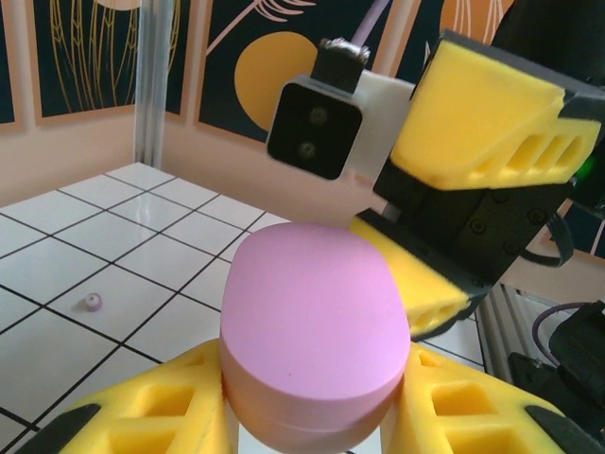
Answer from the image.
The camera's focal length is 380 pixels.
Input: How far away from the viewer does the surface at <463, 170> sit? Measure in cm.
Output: 8
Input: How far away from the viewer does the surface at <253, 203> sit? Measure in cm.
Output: 79
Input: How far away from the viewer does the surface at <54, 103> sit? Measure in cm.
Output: 57
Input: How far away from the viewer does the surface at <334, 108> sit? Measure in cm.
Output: 17
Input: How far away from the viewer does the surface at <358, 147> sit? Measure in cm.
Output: 18
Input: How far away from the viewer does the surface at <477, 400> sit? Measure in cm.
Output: 7
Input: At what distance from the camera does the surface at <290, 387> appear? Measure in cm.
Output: 6
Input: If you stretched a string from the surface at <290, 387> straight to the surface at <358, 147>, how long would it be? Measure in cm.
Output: 14
